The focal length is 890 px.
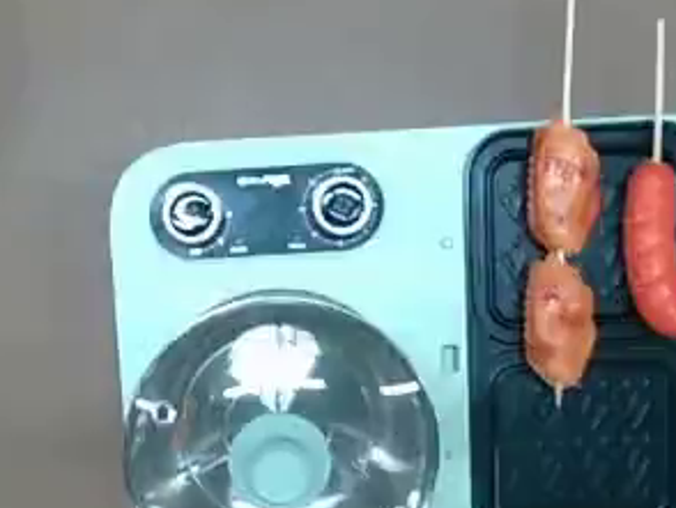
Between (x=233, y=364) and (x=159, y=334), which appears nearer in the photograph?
(x=233, y=364)

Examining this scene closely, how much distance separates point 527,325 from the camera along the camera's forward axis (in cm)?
52.5

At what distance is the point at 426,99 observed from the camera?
1.922 feet

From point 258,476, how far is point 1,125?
303 millimetres

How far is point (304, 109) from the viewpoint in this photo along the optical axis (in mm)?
580

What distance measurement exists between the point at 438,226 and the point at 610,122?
0.11 m

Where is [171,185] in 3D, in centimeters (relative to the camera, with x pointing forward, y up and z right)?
(51.6, 3.9, -9.7)

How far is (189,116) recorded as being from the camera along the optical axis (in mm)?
573

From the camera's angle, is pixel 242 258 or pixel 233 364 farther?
pixel 242 258

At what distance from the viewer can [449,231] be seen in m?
0.53

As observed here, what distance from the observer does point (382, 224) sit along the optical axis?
52.7 cm

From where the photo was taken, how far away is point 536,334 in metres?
0.52

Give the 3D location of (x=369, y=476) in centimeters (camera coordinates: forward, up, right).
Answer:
(43.5, -11.0, 1.5)

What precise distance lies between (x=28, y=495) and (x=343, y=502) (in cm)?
25.4

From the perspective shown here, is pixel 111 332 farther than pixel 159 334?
Yes

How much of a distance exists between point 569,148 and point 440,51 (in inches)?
4.56

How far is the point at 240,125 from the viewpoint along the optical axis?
576 millimetres
